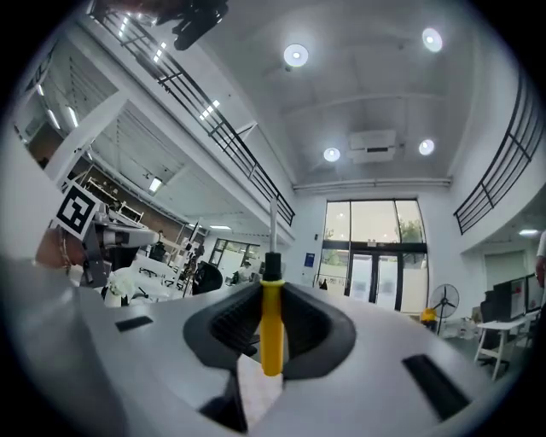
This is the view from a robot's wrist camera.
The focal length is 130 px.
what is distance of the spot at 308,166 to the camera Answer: The depth is 527.3 cm.
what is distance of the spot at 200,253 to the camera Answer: The depth is 218.5 cm.
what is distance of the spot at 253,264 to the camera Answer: The depth is 443.8 cm.
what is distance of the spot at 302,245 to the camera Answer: The depth is 444.1 cm.
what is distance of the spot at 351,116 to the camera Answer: The depth is 308.1 cm.
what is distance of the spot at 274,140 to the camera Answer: The depth is 379.7 cm.
